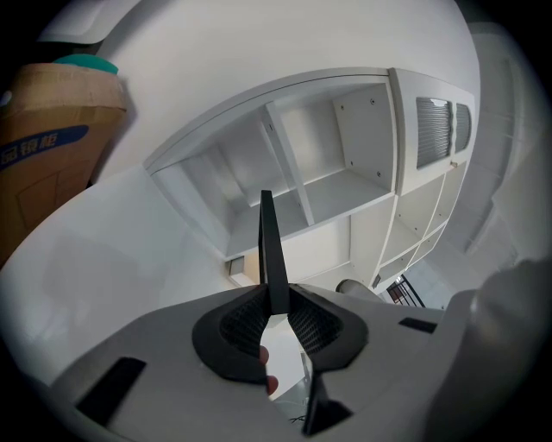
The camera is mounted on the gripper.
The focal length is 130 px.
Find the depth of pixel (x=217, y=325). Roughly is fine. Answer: about 4 centimetres
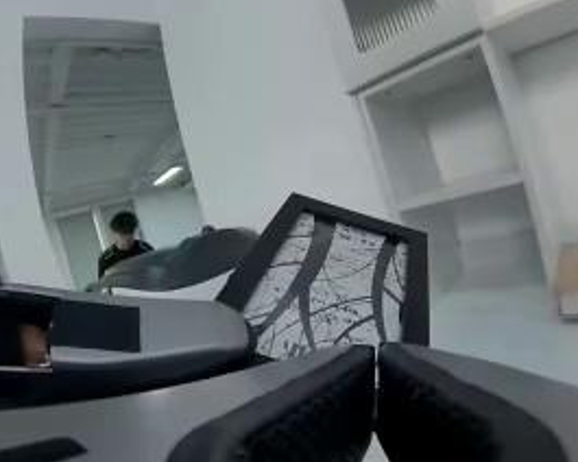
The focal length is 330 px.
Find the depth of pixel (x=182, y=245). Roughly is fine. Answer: about 106 centimetres
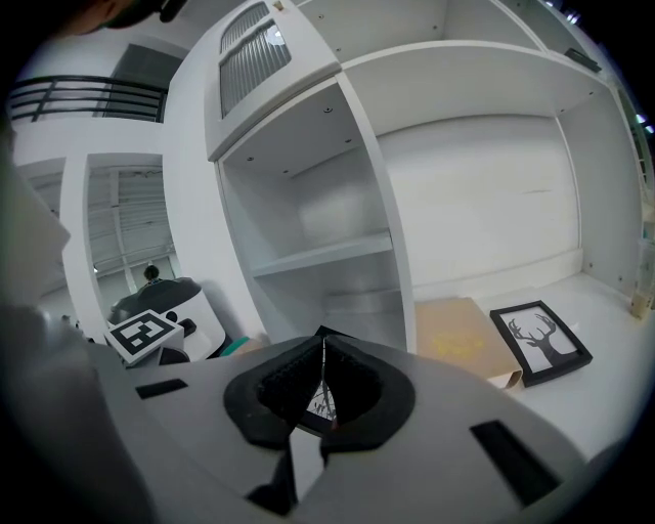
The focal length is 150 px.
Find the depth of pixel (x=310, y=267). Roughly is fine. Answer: about 50 centimetres
